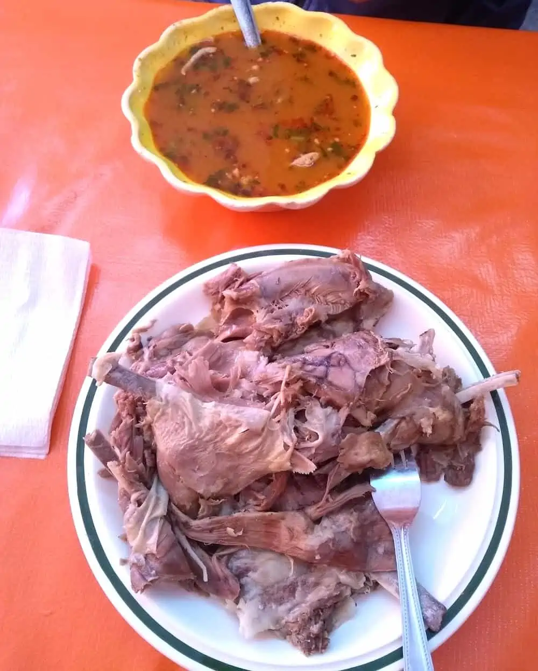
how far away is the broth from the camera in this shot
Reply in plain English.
The depth of the broth is 0.575 metres.

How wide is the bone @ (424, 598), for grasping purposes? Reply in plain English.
A gripper closing on the bone @ (424, 598) needs an opening of about 0.013 metres.

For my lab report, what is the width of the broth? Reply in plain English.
A gripper closing on the broth needs an opening of about 0.115 metres.

